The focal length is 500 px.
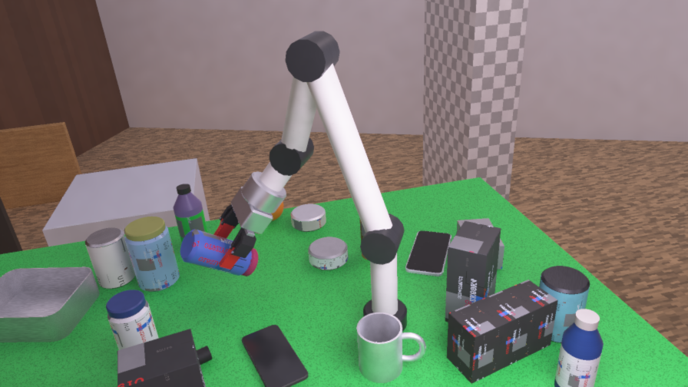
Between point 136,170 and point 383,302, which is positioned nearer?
point 383,302

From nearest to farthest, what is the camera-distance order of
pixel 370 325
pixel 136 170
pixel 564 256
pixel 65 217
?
pixel 370 325 < pixel 564 256 < pixel 65 217 < pixel 136 170

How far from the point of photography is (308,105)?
0.761m

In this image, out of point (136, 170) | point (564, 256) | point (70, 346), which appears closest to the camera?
point (70, 346)

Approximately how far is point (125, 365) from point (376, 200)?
1.350 feet

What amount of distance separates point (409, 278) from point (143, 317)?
1.657 ft

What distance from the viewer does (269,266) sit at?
108.7cm

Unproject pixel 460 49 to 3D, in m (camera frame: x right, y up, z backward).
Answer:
(0.465, 0.576, -2.002)

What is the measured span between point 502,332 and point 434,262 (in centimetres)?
30.5

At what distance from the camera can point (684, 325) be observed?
1.999 m

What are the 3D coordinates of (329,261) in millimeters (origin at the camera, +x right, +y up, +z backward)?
(-30, -142, -1044)

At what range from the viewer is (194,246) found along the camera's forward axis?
0.883m

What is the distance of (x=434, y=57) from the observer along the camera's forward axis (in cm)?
227.4

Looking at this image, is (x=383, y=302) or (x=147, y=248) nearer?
(x=383, y=302)

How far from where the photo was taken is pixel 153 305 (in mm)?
991

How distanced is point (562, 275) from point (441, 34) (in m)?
1.565

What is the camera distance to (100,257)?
1007 millimetres

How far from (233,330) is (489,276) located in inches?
18.30

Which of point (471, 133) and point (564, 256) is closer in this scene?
point (564, 256)

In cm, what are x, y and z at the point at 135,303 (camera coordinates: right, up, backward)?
(-32.6, -17.2, -78.3)

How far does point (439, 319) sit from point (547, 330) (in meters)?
0.183

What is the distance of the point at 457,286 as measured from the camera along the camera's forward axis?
2.792ft

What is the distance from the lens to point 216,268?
92.6 centimetres
